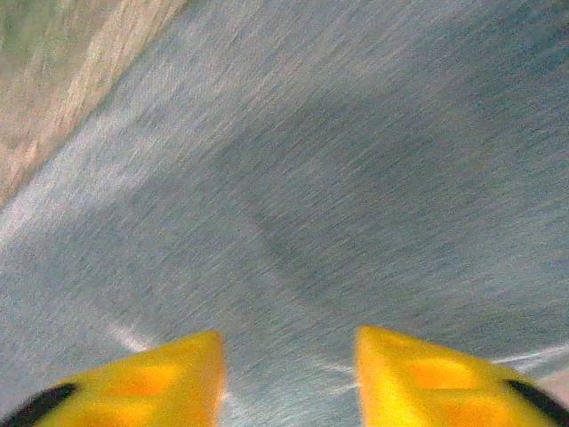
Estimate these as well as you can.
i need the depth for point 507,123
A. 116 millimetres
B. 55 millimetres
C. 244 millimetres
A.
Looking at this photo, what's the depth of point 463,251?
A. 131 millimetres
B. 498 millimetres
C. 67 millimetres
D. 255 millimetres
A.
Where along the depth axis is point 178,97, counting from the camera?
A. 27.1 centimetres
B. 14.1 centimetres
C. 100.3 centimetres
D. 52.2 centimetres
B.
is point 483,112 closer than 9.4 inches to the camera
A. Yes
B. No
A.
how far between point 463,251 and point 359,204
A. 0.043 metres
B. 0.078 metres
A.
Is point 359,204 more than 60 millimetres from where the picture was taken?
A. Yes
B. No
A.
